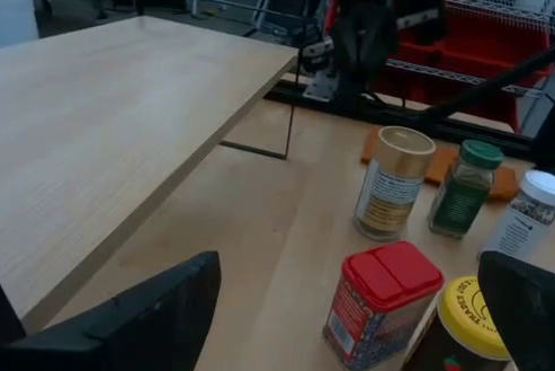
Scanning the photo from top to bottom, do you reach the tan-lidded after the yellow-lidded jar?
no
To open up the sideways distance to the yellow-lidded jar, should the arm shift left or right as seen by the wrist camera?
left
Would the yellow-lidded jar be cut away before the middle if you cropped the photo bit by bit from its left side?
no
Sorting objects by depth in ascending order, with depth measured from the camera, which comes last, the yellow-lidded jar or the tan-lidded?
the tan-lidded
If the camera swivels sideways, in which direction, right or left, does the tan-lidded get centred before it is lost?
right
After rotating the image 180 degrees, would the yellow-lidded jar be shown higher than the tan-lidded?
yes
